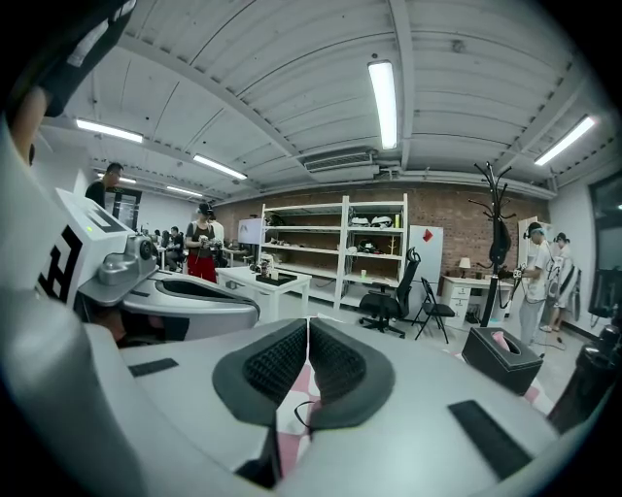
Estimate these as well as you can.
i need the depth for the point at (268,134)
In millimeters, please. Along the camera's viewing axis, the point at (268,134) is 1912 millimeters out.
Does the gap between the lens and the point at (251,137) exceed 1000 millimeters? yes
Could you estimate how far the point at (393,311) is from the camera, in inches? The distance from the camera to the point at (393,311) is 58.3 inches.
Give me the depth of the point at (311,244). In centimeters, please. The z-distance from the camera to the point at (311,244) is 346.5 centimeters.
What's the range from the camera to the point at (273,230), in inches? Along the camera's viewing axis, the point at (273,230) is 153.6 inches out.
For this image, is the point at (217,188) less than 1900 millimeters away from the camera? no
